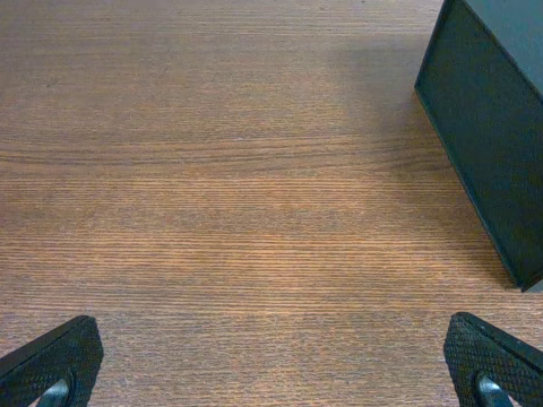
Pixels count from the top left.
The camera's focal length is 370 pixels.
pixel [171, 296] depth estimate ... 21.1 centimeters
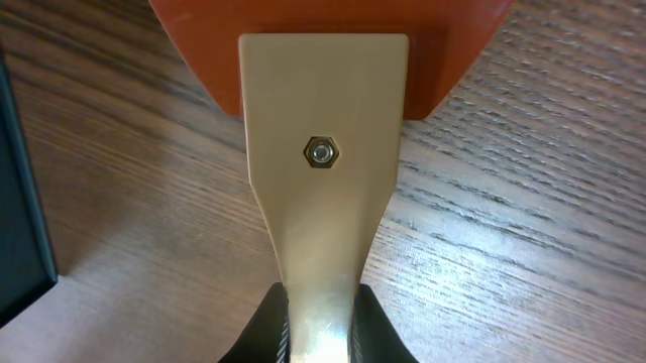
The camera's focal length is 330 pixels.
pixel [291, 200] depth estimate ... 6.9 centimeters
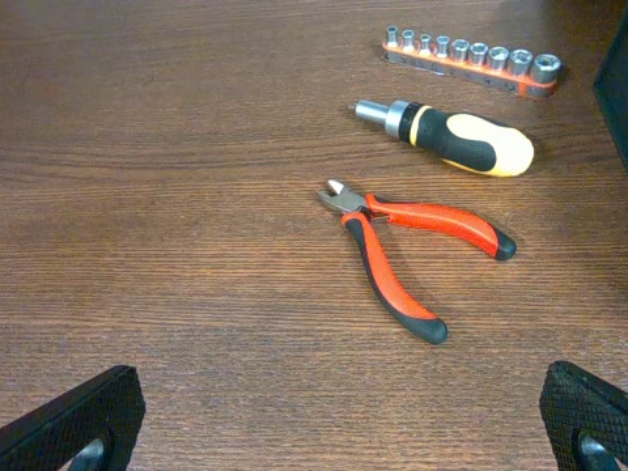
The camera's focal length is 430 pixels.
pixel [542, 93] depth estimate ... 26.2 centimeters
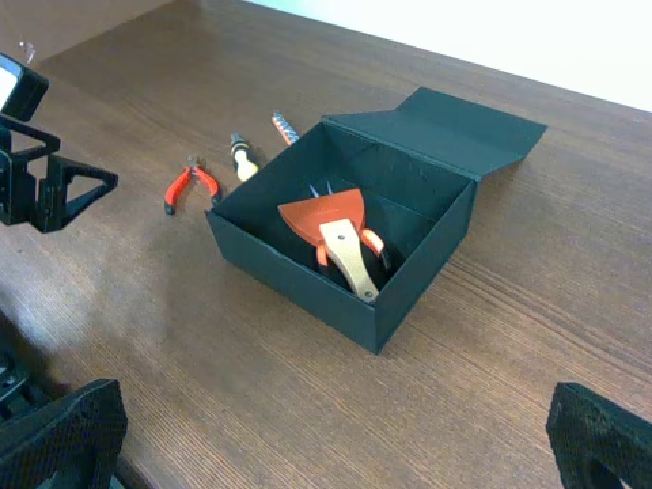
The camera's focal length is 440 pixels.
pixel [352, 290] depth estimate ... 42.3 centimeters
